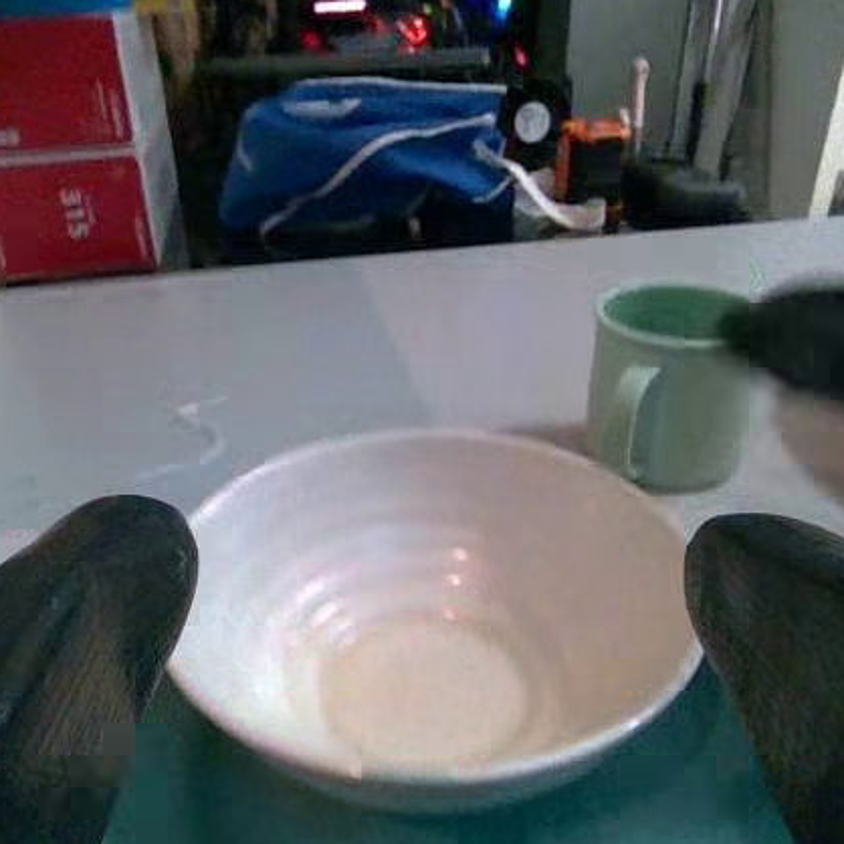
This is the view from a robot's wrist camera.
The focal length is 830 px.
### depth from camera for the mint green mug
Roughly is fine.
36 cm

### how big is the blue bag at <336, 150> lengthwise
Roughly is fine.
27 cm

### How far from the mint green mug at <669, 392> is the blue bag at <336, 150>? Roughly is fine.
52 cm

